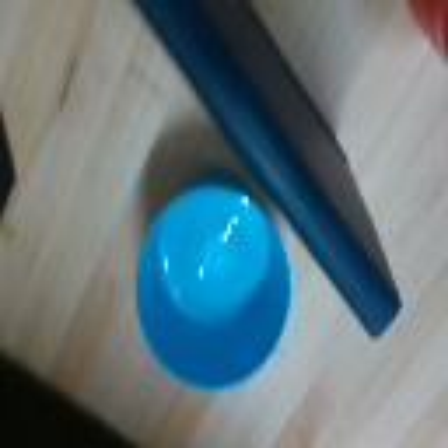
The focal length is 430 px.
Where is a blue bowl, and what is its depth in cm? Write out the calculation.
Location: (215, 281)
Opposite edges: (138, 281), (288, 281)
Span in pixels = 288 - 138 = 150 px
Actual span ≈ 11.8 cm
Depth = focal length * actual span / span in pixels = 430 * 11.8 / 150 = 33.8 cm
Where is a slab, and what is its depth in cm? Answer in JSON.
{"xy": [281, 148], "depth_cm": 17.7}
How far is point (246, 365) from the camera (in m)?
0.344
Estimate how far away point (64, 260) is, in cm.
38.0
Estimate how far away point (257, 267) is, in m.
0.358
